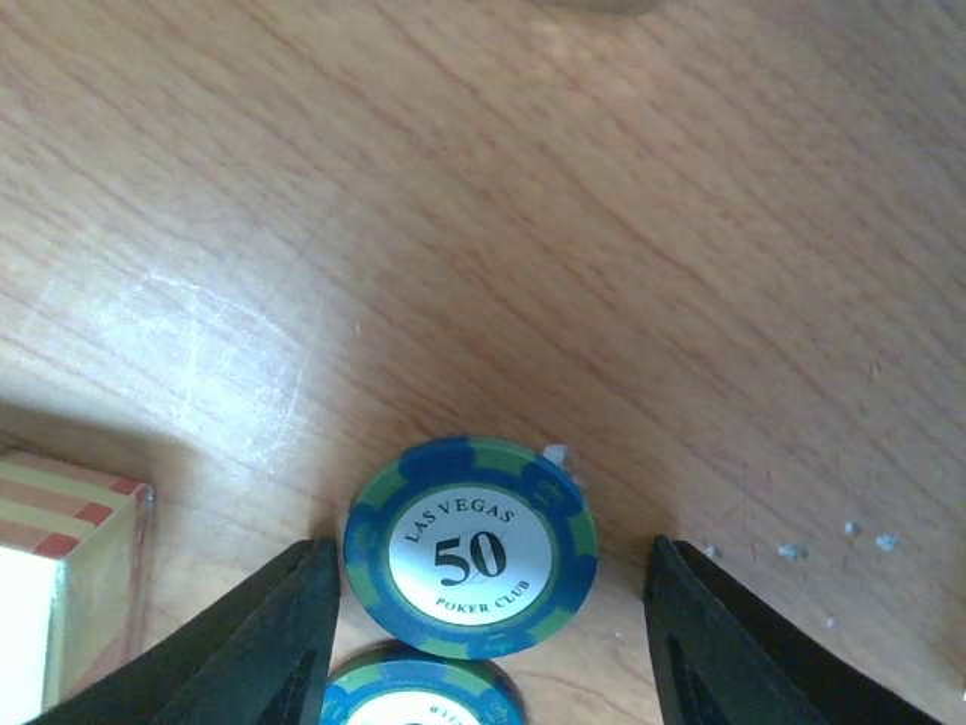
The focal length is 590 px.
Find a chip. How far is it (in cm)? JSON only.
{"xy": [471, 547], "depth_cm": 9.3}
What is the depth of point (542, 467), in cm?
8.8
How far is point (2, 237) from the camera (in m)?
0.08
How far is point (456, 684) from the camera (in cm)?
10.1
